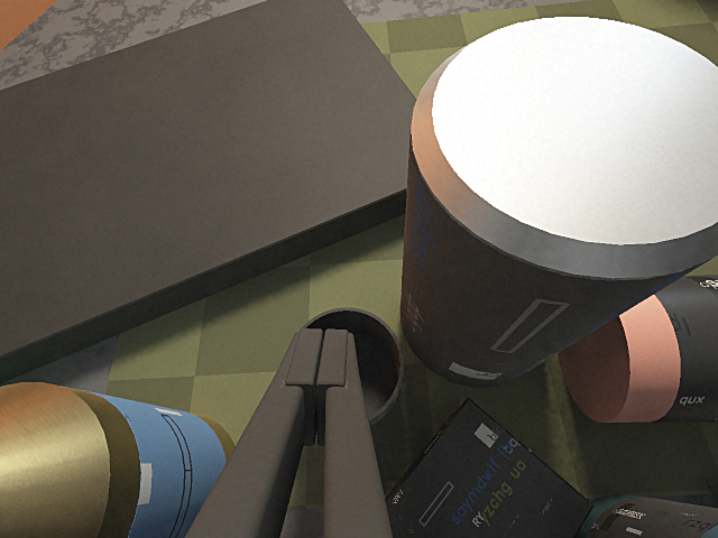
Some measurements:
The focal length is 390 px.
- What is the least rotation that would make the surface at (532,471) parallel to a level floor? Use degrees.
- Roughly 0°.
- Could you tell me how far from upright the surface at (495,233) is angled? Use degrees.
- Roughly 45°.
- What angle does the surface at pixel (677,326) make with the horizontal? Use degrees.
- Roughly 1°.
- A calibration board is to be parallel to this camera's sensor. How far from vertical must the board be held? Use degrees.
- Roughly 64°.
